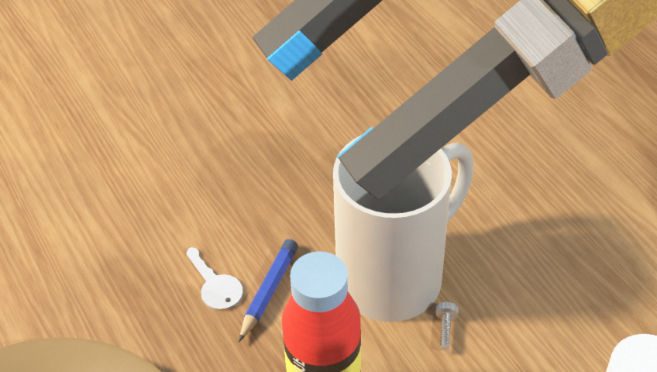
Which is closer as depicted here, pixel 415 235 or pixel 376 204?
pixel 415 235

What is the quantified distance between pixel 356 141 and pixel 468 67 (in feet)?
0.14

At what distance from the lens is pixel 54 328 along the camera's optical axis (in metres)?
0.71

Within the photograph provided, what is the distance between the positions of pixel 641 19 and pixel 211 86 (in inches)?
21.57

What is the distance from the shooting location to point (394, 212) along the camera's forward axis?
729mm

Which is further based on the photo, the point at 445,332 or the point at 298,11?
the point at 445,332

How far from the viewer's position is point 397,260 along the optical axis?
2.159ft

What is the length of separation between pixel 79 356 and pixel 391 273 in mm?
202

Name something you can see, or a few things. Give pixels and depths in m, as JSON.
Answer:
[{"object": "mug", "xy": [399, 242], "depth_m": 0.645}, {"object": "pencil", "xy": [268, 286], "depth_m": 0.717}]

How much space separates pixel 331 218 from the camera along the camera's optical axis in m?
0.77

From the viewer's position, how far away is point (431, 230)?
2.130 ft

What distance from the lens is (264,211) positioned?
2.531 feet

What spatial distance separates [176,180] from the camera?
0.79 m

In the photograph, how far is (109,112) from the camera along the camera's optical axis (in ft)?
2.76

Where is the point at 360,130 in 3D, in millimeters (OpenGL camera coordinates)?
(24, 42, -821)

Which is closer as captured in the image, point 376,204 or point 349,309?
point 349,309

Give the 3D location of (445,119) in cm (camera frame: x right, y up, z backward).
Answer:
(3.8, 2.1, -34.9)

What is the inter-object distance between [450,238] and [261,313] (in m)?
0.14
